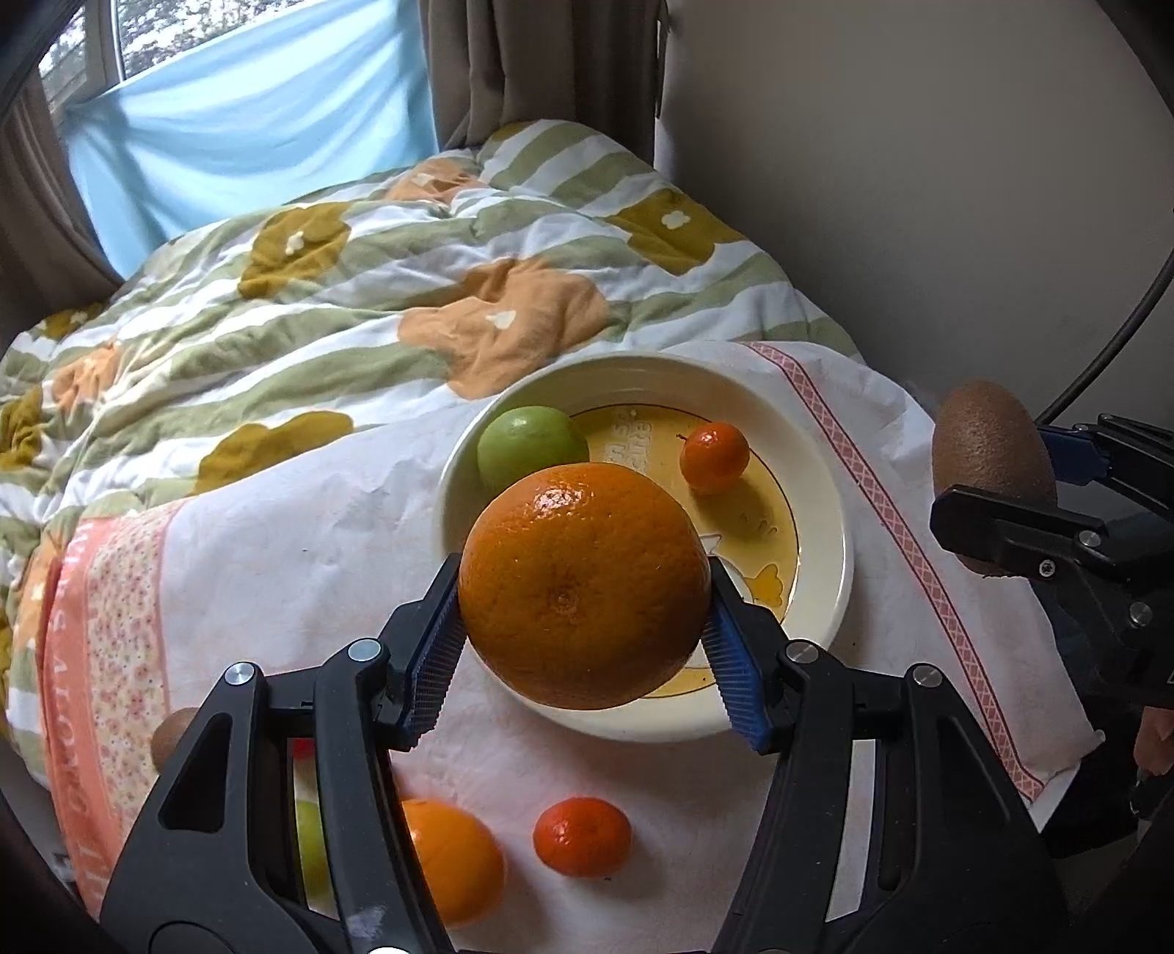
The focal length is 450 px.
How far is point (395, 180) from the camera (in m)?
0.848
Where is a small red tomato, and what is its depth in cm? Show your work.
Position in the image: (715, 455)
Opposite edges: (681, 474), (746, 441)
Size in the image = √((746 - 681)² + (474 - 441)²) = 73 px
Real size ≈ 3.6 cm
Depth = focal length × real size / size in the image = 450 × 3.6 / 73 = 22.2 cm
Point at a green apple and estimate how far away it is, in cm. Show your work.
Position in the image: (523, 442)
Opposite edges: (478, 462), (575, 425)
Size in the image = √((575 - 478)² + (462 - 425)²) = 104 px
Real size ≈ 4.6 cm
Depth = focal length × real size / size in the image = 450 × 4.6 / 104 = 19.9 cm
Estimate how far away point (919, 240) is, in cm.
53.2
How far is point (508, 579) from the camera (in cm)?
8.2
